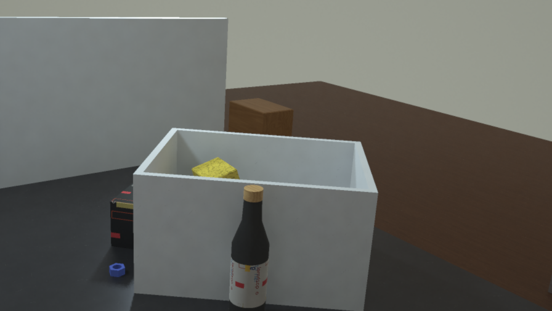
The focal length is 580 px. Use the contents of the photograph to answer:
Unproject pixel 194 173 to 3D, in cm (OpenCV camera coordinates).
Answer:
(-16.2, 3.6, 116.1)

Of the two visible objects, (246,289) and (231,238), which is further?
(231,238)

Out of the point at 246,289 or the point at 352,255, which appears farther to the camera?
the point at 352,255

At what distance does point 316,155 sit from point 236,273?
15.53 inches

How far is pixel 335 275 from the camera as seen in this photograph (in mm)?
988

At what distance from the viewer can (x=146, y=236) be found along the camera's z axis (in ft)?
3.221

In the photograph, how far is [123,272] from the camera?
1070mm

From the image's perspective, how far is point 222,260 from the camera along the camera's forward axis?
98.9cm

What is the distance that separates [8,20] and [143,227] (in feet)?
2.248

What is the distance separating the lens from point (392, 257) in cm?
120.9

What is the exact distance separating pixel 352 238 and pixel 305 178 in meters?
0.297

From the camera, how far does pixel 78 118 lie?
1.506 metres

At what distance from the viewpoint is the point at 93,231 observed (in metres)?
1.235

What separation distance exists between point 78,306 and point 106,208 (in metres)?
0.416

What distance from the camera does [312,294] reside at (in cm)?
100.0

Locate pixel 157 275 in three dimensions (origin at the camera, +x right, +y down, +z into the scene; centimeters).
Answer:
(-20.5, 20.7, 100.3)

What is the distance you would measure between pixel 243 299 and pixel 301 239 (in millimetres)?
139

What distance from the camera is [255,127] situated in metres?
2.980

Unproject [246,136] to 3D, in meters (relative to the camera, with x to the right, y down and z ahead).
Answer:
(-0.063, -0.039, 1.220)

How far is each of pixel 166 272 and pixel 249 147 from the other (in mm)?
341

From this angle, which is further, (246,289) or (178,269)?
(178,269)
